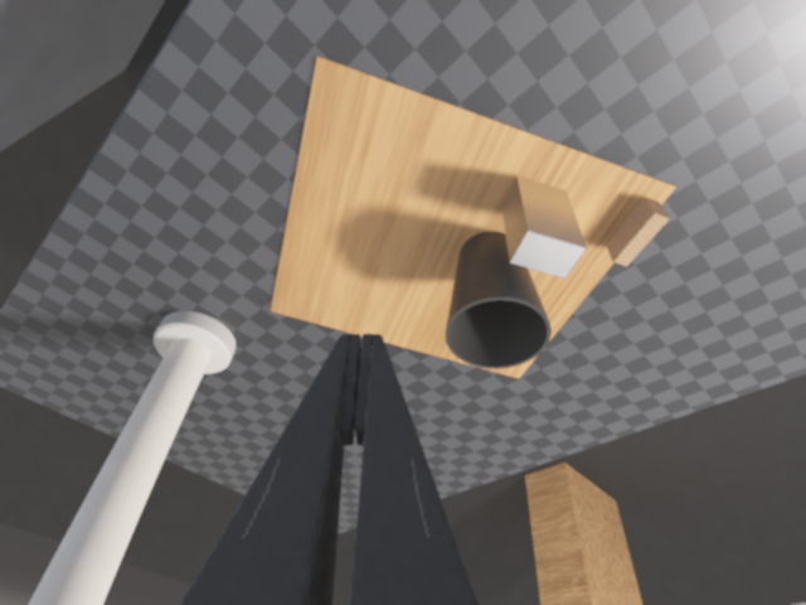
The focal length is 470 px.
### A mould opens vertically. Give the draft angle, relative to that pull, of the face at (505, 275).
7 degrees.

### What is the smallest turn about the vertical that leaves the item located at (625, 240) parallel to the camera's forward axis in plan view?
15 degrees.

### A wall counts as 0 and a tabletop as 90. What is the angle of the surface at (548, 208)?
0 degrees.

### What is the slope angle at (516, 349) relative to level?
83 degrees.

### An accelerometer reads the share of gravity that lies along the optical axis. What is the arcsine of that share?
47 degrees.

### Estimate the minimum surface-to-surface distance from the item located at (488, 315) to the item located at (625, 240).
7 cm.

